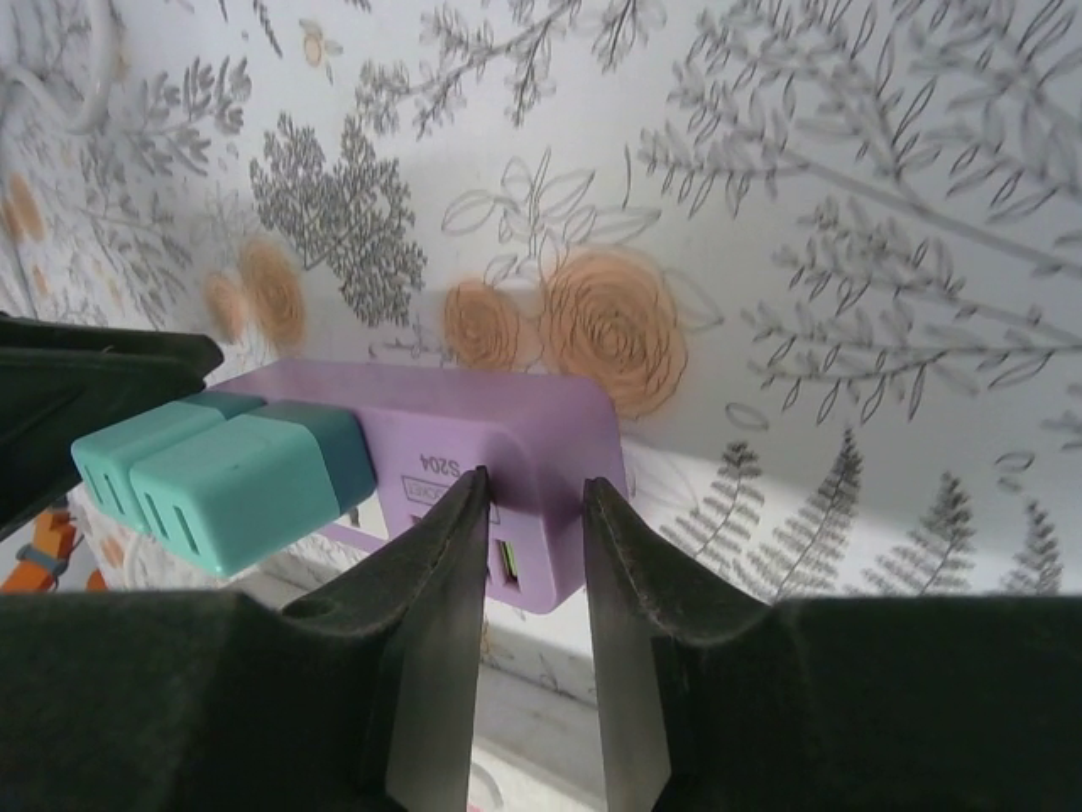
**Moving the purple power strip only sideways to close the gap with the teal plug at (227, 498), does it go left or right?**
Left

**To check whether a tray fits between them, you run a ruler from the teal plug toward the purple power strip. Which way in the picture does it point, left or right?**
Right

